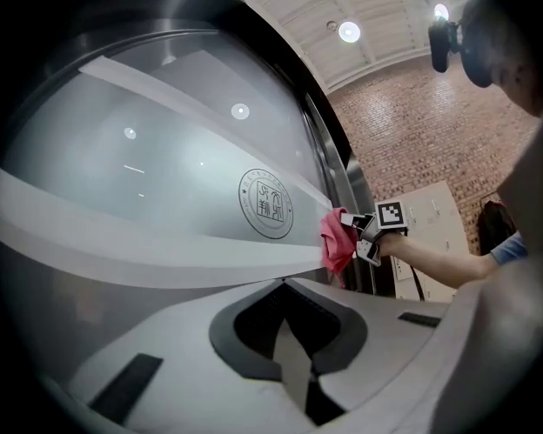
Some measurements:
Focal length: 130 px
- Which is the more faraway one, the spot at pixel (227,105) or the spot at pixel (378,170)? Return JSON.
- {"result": "spot at pixel (378,170)"}
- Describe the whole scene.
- A fisheye view shows a person's arm at the right reaching a hand-held gripper with a black-and-white square marker toward a large, shiny panel, with a pink cloth in the gripper. The panel has pale stripes and a round emblem on it. Behind the person are a brick-patterned surface, a pale cabinet and a white ceiling with lights.
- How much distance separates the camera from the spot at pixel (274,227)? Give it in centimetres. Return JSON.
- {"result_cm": 20.8}
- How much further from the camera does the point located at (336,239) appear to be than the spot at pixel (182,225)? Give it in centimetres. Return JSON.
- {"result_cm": 19.9}
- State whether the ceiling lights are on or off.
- On
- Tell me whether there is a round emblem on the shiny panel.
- Yes, there is.
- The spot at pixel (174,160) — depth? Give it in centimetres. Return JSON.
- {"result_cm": 11.5}
